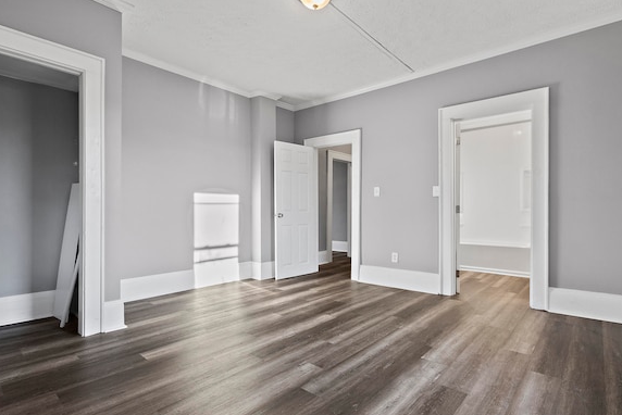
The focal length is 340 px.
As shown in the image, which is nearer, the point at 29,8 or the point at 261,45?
the point at 29,8

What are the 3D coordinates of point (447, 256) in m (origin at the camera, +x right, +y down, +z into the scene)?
(1.61, 0.59, 4.06)

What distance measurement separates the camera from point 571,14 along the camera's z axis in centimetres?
309

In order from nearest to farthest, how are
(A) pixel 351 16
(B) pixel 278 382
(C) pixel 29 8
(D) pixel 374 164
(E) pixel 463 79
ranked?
(B) pixel 278 382 → (C) pixel 29 8 → (A) pixel 351 16 → (E) pixel 463 79 → (D) pixel 374 164

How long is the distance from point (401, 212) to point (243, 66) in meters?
2.70

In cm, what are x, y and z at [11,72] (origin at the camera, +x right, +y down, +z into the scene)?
(-268, -121, 293)

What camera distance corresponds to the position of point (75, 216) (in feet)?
10.2

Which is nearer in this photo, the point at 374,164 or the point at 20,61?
the point at 20,61

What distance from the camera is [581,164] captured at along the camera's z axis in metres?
3.28

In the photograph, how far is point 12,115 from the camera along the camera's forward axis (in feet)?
9.91

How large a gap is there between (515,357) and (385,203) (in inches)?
100.0

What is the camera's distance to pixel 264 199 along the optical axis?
16.2 ft

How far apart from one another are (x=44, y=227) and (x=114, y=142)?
125cm

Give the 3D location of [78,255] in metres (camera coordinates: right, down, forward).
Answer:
(-2.00, 0.42, 2.83)

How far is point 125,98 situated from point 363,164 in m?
3.08

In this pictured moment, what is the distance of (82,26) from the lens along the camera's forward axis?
2.62 meters

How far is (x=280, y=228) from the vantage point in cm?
490

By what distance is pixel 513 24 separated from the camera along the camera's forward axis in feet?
10.6

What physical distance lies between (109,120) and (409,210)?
3.46 metres

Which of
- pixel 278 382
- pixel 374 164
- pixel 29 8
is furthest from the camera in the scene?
pixel 374 164

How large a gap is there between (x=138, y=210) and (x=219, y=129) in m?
1.54

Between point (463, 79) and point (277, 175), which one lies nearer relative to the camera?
point (463, 79)

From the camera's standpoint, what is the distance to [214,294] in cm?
395
